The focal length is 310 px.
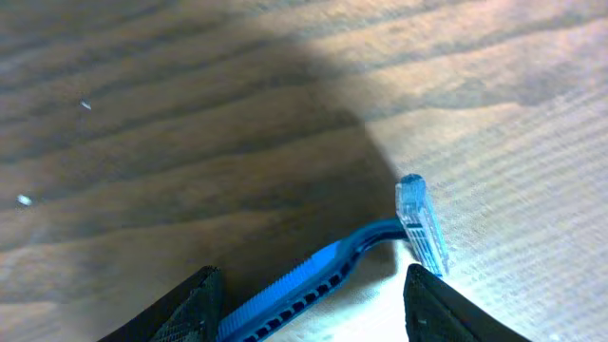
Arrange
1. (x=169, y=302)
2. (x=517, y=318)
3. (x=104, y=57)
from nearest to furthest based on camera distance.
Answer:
(x=169, y=302)
(x=104, y=57)
(x=517, y=318)

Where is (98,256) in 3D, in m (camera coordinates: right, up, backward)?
(-0.064, -0.026, -0.094)

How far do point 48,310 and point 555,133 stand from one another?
0.569ft

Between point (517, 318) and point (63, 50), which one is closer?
point (63, 50)

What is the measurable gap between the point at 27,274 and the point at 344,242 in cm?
9.7

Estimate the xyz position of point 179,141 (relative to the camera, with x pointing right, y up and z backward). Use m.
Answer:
(-0.038, 0.009, -0.093)

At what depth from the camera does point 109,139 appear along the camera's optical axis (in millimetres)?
91

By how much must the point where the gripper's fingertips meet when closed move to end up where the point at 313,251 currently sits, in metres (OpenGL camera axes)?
(0.003, 0.008, -0.005)

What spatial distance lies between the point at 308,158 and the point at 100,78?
0.065m

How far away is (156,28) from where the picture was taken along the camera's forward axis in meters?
0.089

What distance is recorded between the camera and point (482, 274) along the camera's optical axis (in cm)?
10.7

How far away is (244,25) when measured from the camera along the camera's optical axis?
91mm

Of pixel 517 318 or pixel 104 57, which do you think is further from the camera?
pixel 517 318

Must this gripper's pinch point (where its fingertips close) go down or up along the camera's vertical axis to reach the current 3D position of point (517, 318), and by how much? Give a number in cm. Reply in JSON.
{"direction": "down", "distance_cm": 1.9}

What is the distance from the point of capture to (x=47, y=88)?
8.8 centimetres

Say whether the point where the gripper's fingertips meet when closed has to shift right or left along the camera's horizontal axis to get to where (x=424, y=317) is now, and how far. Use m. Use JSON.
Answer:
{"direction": "right", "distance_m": 0.032}

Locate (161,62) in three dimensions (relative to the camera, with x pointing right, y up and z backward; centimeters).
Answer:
(-4.2, 3.2, -9.0)

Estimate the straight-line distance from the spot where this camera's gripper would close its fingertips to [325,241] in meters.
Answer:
0.014

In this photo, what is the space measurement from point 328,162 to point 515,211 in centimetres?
6.8

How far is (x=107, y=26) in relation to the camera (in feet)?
0.288

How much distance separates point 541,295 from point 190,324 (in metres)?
0.118

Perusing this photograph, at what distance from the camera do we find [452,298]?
0.231 feet

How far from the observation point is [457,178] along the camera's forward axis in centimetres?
10.2

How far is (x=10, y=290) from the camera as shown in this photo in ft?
0.303

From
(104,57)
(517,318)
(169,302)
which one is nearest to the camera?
(169,302)

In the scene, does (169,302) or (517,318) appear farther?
(517,318)

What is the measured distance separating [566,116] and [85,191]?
0.157 metres
